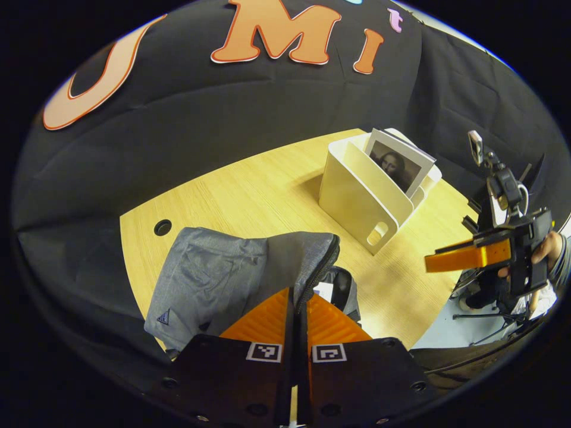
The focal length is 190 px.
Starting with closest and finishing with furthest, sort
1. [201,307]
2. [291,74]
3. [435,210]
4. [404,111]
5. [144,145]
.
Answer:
1. [201,307]
2. [144,145]
3. [291,74]
4. [435,210]
5. [404,111]

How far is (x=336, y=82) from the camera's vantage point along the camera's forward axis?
53.0 centimetres

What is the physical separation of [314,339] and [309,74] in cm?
68.8

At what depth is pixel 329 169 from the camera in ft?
1.361

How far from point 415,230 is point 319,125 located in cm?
58.9

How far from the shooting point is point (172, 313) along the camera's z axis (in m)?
0.273

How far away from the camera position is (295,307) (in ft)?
0.359

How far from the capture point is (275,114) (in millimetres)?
551

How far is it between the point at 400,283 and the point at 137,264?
26.01 inches

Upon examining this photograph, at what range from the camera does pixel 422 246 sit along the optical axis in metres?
0.441

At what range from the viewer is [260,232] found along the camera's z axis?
0.457m

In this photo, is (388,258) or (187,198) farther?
(187,198)

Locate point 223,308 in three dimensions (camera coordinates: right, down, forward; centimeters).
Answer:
(-11.8, 19.9, 30.1)

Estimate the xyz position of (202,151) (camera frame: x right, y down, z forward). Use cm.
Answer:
(-25.1, -21.2, 50.8)

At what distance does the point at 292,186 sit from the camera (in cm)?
56.8

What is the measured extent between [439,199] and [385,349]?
31.30 inches

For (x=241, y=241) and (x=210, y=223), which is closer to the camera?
(x=241, y=241)

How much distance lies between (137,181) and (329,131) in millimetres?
795

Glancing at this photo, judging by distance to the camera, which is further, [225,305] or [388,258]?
[388,258]

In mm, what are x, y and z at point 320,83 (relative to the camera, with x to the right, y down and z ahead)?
(112, -513, 503)

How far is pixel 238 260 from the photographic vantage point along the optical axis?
1.222ft

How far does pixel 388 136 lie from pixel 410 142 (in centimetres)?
24.0

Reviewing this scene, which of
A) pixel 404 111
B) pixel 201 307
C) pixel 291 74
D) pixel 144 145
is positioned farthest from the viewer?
pixel 404 111
